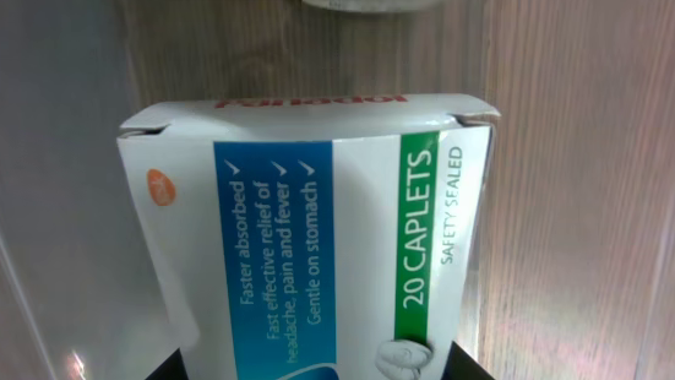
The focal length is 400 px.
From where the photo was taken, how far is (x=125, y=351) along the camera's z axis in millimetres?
157

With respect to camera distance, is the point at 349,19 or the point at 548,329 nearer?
the point at 349,19

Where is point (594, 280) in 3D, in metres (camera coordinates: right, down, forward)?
(0.102, 0.036, 0.161)

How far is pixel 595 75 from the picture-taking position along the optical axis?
134mm

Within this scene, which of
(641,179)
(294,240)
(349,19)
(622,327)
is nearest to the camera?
(294,240)

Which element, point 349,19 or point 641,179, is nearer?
point 349,19

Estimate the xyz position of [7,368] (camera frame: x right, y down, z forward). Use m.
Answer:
(-0.135, 0.073, 0.156)

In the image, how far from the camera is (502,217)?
14.8 cm

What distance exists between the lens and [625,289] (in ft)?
0.536

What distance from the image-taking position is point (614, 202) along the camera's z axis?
15.0 cm

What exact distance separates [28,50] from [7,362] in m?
0.125

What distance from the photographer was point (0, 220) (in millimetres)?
136

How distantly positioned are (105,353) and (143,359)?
0.60 inches

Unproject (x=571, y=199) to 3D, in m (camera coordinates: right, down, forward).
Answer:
(0.086, 0.003, 0.148)

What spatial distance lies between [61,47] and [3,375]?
0.137 meters

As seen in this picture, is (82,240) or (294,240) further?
(82,240)

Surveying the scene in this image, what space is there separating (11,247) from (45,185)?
0.097 ft

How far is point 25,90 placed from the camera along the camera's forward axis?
0.400 ft

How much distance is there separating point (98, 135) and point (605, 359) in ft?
0.724

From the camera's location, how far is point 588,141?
141 millimetres

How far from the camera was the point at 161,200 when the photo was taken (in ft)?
0.172

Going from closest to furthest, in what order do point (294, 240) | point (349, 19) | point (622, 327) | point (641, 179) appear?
1. point (294, 240)
2. point (349, 19)
3. point (641, 179)
4. point (622, 327)

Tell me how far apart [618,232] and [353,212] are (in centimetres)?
14.7
